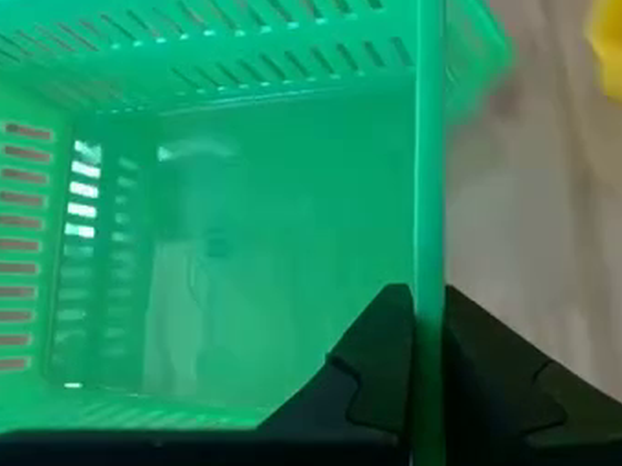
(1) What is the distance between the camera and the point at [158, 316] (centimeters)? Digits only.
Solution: 19.7
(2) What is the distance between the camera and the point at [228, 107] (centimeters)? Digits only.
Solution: 19.6
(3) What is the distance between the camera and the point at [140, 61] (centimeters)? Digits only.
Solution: 18.0
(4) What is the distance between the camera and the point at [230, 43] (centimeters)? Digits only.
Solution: 16.5
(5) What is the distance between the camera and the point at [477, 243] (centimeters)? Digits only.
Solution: 26.5
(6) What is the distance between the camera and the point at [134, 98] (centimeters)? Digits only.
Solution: 20.3
